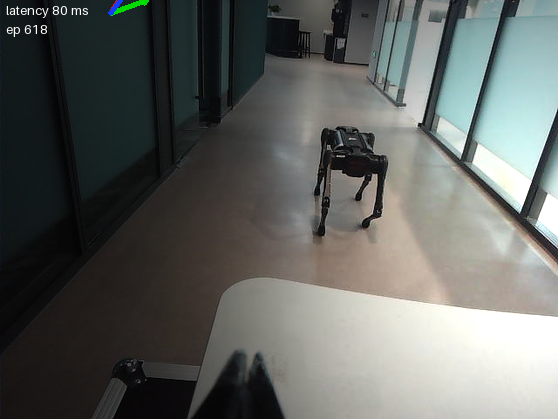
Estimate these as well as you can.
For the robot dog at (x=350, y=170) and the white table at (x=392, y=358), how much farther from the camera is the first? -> Just about 1.71m.
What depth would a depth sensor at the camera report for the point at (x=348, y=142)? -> Its depth is about 2.27m.
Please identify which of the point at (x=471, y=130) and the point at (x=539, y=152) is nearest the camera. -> The point at (x=539, y=152) sits closer.
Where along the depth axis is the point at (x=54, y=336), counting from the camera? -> 1.38m from the camera.
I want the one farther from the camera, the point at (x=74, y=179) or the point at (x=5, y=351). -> It would be the point at (x=74, y=179).
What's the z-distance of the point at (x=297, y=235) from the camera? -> The camera is 2.18m from the point at (x=297, y=235).
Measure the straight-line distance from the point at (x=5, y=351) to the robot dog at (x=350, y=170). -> Just about 1.61m.
